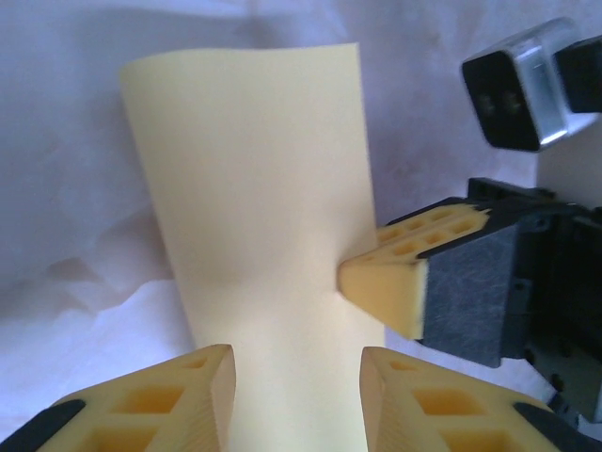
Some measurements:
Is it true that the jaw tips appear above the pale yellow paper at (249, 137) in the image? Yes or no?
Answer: no
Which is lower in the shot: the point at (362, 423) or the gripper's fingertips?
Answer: the point at (362, 423)
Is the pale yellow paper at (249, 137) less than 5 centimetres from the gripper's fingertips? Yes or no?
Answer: no
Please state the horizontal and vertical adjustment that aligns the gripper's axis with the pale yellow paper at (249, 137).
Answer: left 1.7 centimetres, then up 4.4 centimetres
